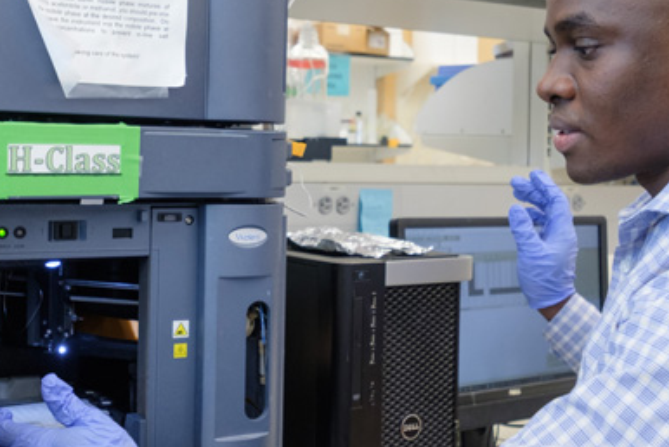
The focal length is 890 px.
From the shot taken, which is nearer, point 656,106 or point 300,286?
point 656,106

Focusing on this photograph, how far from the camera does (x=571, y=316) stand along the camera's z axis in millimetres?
1416

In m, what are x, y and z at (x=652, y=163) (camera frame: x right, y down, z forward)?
(0.30, -0.06, 0.90)

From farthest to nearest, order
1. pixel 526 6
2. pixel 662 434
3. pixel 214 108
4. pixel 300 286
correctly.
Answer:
pixel 526 6, pixel 300 286, pixel 214 108, pixel 662 434

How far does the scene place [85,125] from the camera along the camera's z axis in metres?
0.70

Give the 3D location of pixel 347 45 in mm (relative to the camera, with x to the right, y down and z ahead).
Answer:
(63, -1011, 5074)

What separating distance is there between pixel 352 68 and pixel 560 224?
419cm

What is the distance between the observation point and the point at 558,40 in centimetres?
89

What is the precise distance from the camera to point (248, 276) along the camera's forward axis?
0.78 meters

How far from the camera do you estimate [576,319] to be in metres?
1.42

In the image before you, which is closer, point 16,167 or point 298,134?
point 16,167

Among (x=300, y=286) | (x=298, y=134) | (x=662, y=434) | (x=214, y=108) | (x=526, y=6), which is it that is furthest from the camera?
(x=298, y=134)

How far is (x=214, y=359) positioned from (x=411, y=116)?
489cm

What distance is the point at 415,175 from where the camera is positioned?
5.65 ft

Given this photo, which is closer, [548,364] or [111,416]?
[111,416]

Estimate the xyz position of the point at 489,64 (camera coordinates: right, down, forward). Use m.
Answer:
(0.34, -0.36, 2.06)

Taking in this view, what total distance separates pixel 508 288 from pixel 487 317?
0.22 ft

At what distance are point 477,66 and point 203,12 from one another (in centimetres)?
140

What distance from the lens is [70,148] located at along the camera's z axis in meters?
0.69

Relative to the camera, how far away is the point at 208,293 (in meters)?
0.77

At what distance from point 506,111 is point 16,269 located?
1.38 m

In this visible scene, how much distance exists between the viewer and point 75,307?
88 cm

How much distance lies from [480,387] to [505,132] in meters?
0.71
